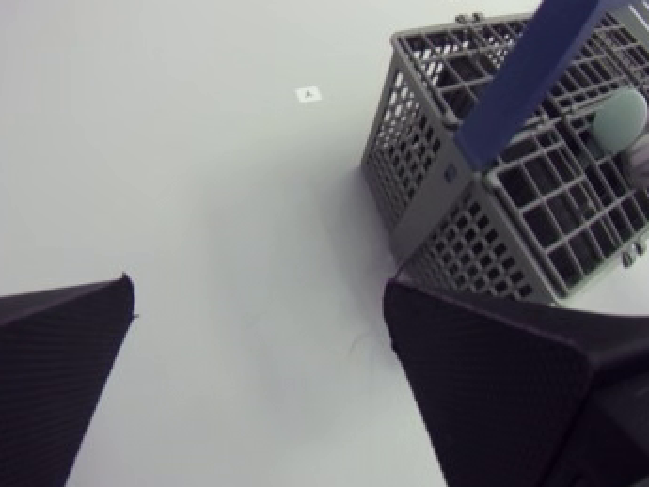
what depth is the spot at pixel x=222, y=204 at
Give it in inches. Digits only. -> 10.9
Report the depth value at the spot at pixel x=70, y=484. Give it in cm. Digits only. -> 19.4
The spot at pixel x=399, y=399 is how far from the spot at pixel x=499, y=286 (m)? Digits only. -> 0.103
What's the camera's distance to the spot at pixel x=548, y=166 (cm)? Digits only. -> 18.0
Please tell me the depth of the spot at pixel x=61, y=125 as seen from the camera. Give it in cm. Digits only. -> 28.2
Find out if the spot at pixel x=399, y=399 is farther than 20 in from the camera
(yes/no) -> no
